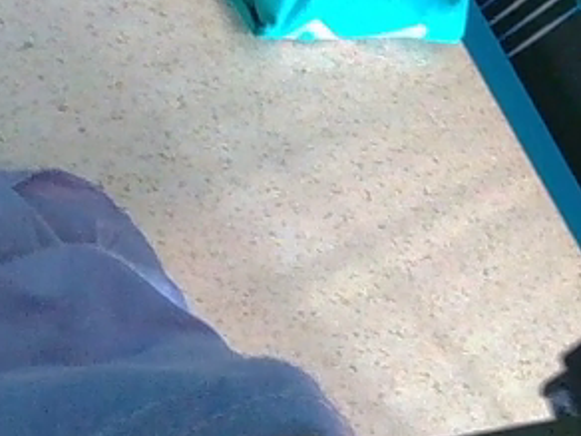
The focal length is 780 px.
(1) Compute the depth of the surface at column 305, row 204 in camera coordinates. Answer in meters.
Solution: 0.535 m
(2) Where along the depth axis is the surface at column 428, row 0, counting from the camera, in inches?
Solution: 24.1 in
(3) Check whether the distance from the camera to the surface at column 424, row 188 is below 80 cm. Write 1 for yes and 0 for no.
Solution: 1
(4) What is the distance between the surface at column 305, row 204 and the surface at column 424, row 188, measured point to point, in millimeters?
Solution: 118 mm
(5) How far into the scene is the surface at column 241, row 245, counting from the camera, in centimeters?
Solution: 49.6 cm
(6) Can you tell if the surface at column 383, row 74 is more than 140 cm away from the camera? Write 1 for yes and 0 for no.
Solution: 0
